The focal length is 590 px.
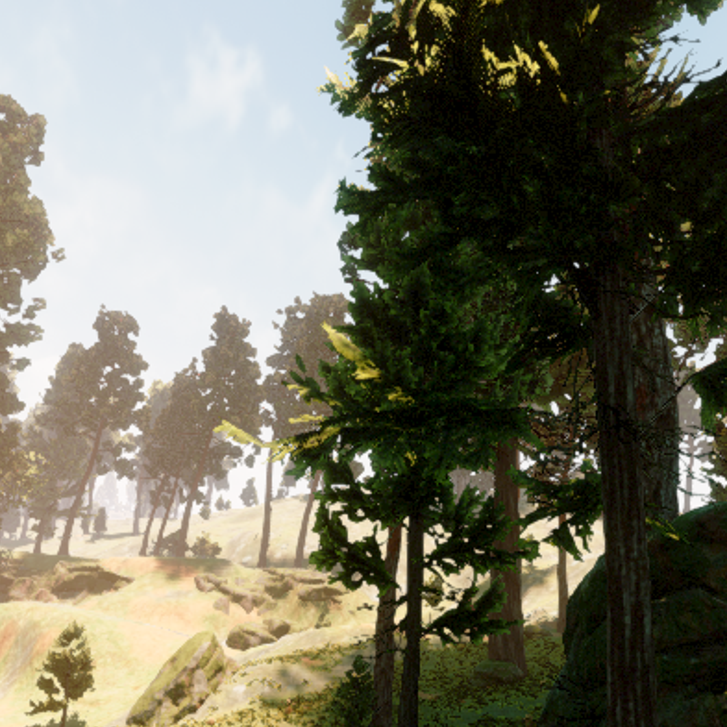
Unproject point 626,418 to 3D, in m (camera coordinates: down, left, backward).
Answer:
(0.76, -3.38, -7.42)

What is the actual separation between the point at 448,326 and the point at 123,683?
36.0 m

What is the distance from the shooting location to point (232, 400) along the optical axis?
70108 millimetres

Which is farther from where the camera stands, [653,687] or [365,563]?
[365,563]

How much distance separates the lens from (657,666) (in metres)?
12.4

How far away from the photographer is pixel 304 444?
8.83 meters

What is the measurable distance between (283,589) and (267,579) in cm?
227

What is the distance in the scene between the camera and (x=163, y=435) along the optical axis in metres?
72.3

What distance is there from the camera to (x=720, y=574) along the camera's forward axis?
1241 centimetres

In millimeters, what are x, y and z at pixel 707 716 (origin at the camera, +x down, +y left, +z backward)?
(7340, -7157, -10976)

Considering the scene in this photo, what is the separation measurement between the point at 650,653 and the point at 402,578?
63241 mm

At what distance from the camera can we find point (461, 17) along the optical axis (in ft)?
17.3

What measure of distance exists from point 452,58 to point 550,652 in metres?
34.3

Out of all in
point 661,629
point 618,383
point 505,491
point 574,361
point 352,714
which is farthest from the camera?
point 574,361

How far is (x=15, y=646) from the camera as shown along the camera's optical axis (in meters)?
42.6

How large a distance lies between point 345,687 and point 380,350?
41.7 ft

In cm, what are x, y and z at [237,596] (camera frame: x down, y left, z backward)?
(2375, 1261, -5718)

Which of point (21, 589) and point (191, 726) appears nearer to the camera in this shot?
point (191, 726)

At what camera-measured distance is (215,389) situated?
6907cm

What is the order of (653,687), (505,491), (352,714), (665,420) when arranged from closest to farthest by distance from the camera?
1. (653,687)
2. (665,420)
3. (352,714)
4. (505,491)

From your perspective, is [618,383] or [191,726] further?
[191,726]

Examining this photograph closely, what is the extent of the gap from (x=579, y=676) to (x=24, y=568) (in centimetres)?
6384

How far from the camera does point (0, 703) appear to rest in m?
37.8
